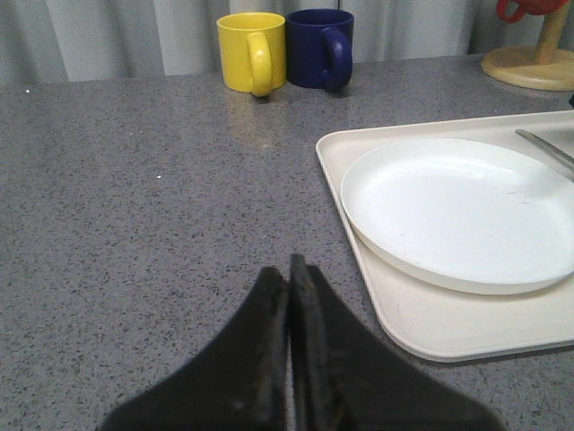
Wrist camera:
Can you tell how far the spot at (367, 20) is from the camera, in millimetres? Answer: 634 mm.
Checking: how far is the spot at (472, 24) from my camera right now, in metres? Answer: 0.647 m.
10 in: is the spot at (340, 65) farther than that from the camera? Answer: Yes.
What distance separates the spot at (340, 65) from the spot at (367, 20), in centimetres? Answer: 15.5 cm.
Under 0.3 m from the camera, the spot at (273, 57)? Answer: No.
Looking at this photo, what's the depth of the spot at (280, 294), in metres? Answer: 0.098 m.
